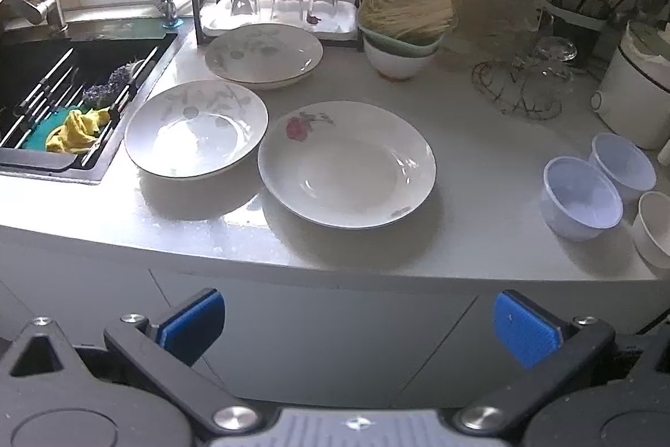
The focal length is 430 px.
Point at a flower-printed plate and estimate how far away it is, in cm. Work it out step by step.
Position in the image: (340, 163)
Edges: (258, 158), (435, 171)
Size in pixels = √((435 − 258)² + (171 − 158)²) = 177 px
Actual size ≈ 20.0 cm
Depth = focal length × actual size / size in pixels = 430 × 20.0 / 177 = 48.6 cm
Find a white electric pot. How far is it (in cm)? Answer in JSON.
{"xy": [652, 82], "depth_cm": 54.3}
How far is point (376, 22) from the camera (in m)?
0.58
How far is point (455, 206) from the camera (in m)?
0.50
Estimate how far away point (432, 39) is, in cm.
56.7
